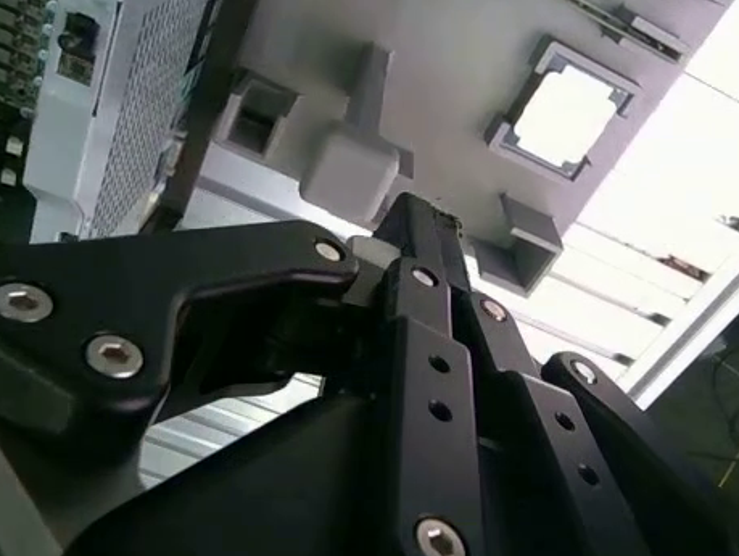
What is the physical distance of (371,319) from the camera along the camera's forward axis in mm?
110

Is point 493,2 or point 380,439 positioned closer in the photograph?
point 380,439

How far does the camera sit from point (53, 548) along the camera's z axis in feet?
0.200

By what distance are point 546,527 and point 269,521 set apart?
0.035 meters

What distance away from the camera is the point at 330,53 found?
1.106 feet

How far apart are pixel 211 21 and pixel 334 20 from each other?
62 mm

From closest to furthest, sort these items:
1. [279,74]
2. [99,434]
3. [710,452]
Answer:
[99,434]
[279,74]
[710,452]

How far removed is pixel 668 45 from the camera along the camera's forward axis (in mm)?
307

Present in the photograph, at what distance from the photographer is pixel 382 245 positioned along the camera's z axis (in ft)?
0.445

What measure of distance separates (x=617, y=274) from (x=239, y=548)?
39.3 centimetres

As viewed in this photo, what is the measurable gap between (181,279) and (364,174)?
0.472ft

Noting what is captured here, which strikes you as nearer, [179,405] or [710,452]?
[179,405]

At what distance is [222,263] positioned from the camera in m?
0.095

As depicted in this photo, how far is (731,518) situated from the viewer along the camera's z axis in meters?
0.093

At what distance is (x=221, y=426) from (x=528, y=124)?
1.052 feet

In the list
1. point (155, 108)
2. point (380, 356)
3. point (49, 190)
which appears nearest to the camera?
point (380, 356)

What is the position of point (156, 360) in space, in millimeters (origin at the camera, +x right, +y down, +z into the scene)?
(-24, 9, 73)

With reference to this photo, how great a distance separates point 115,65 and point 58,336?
0.482 ft

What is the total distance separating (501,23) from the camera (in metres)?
0.324

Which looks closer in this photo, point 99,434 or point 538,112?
point 99,434

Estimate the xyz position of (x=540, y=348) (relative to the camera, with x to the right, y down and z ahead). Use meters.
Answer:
(0.120, 0.050, 0.447)

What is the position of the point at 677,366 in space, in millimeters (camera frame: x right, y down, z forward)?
(219, 63, 451)

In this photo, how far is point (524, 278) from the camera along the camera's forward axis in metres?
0.373
